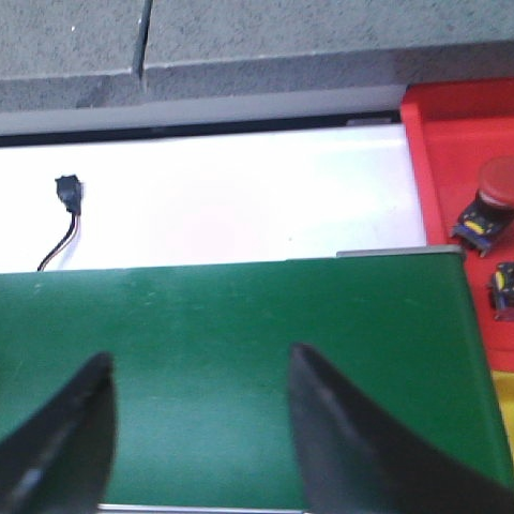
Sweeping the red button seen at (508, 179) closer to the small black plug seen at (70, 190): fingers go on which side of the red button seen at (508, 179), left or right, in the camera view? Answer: right
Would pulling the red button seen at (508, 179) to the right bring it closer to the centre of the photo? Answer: no
